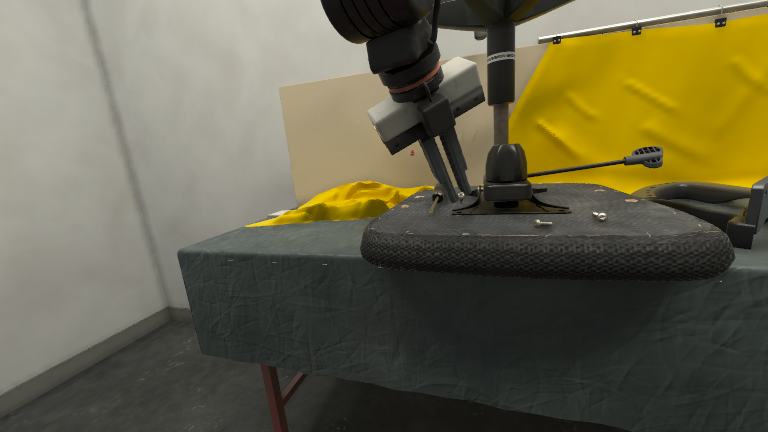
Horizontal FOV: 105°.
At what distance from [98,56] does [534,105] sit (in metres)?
2.07

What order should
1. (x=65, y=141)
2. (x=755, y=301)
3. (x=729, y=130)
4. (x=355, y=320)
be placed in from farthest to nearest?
(x=65, y=141), (x=729, y=130), (x=355, y=320), (x=755, y=301)

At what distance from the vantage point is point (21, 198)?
4.170ft

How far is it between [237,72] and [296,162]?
2.091ft

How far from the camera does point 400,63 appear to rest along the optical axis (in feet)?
0.98

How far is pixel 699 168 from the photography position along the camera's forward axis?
735mm

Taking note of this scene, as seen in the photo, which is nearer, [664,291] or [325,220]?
[664,291]

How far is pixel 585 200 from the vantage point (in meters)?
0.52

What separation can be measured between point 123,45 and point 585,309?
83.49 inches

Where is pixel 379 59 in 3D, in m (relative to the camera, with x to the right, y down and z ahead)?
(-0.005, -0.161, 0.307)

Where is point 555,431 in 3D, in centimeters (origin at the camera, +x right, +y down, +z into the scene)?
(54.1, 68.0, 94.4)

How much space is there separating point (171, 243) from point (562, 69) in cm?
198.4

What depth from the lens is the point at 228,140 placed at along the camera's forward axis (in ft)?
4.63

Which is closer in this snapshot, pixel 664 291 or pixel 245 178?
pixel 664 291

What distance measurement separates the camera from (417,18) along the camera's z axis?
27.2 cm

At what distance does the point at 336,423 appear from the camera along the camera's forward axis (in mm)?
1042

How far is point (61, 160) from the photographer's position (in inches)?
54.83

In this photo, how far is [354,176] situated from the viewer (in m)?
0.97

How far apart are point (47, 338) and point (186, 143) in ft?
3.48

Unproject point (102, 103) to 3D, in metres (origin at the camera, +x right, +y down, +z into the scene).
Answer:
(-1.455, -0.581, 1.546)

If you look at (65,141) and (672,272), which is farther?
(65,141)

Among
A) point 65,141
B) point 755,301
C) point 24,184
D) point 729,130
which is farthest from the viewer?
point 65,141

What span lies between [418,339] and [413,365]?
5.5 cm
